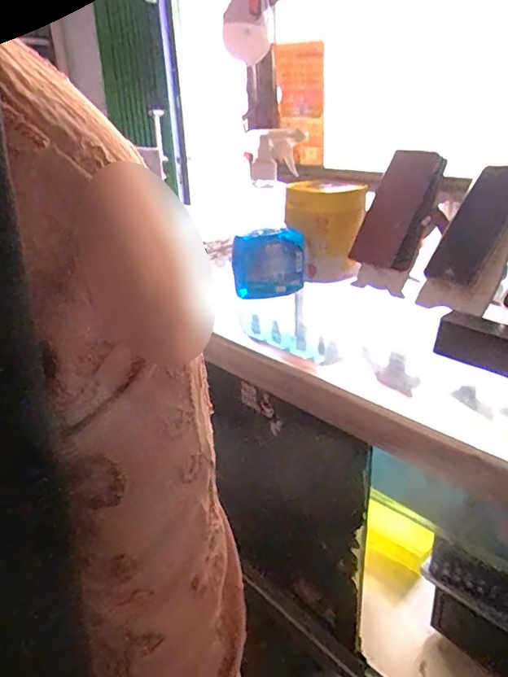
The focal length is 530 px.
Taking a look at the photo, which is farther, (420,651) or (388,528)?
(388,528)

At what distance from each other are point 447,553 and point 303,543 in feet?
0.525

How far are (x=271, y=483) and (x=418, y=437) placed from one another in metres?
0.234

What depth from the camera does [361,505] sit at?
1.703 ft

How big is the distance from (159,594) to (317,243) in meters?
0.572

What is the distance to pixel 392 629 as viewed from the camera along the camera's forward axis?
663 millimetres

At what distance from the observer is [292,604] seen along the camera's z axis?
644 millimetres

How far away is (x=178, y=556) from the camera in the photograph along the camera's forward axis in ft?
0.846

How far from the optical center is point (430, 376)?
64.6 centimetres

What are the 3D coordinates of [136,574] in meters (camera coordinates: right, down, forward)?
(-0.056, 0.113, 0.254)

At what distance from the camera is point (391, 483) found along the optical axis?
21.24 inches

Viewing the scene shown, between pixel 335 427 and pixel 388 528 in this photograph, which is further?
pixel 388 528

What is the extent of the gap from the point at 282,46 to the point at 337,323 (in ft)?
1.458

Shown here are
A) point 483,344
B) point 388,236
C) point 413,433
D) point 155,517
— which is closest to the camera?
point 155,517

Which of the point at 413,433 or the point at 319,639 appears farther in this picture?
the point at 319,639

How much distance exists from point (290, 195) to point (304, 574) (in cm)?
51.6

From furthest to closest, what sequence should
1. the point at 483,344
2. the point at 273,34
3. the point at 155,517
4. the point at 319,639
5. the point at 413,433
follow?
the point at 273,34 > the point at 319,639 > the point at 483,344 > the point at 413,433 > the point at 155,517

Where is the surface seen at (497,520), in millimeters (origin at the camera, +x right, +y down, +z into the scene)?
(211, 157, 457)

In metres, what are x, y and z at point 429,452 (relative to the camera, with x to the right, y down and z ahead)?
(0.143, 0.093, 0.430)

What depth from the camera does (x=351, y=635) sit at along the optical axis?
0.583 metres

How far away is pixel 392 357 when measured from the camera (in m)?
0.695

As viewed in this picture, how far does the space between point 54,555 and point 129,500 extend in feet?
0.148

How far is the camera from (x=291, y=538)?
0.619 metres
